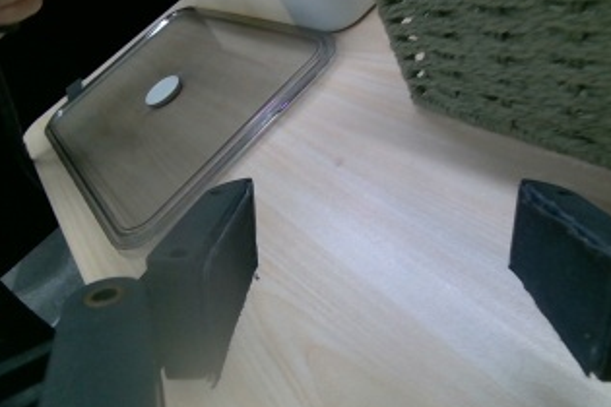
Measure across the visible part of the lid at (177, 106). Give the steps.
True size ≈ 20.4 cm
Edge pixels: (84, 196), (266, 22)
Apparent size = sqrt((266 - 84)^2 + (196 - 22)^2) = 252 px
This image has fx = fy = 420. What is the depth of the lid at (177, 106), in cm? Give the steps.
Depth = focal length * true size / apparent size = 420 * 20.4 / 252 = 34.0 cm
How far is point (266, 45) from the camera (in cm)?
34.7
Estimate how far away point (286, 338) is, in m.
0.181
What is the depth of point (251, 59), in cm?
34.5
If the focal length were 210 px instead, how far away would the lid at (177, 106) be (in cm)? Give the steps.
Depth = focal length * true size / apparent size = 210 * 20.4 / 252 = 17.0 cm
